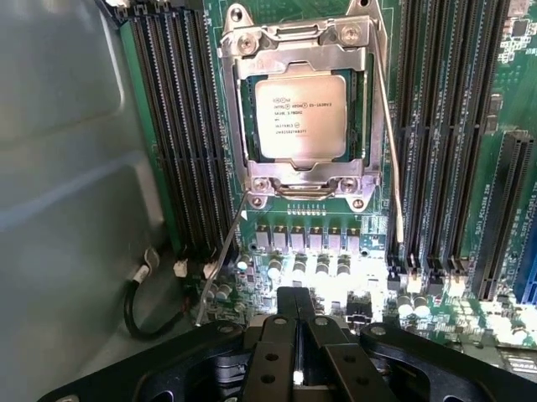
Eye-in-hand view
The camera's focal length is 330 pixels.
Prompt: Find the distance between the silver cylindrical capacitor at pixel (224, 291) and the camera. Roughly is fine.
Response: 222 mm

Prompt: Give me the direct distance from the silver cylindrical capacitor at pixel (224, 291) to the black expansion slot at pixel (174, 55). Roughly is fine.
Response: 146 mm

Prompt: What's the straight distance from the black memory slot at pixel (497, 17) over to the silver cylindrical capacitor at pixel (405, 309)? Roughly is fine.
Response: 151 mm

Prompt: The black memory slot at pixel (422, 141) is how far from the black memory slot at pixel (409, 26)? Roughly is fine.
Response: 50 mm

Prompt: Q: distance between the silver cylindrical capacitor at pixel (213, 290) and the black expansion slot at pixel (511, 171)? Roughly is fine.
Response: 182 mm

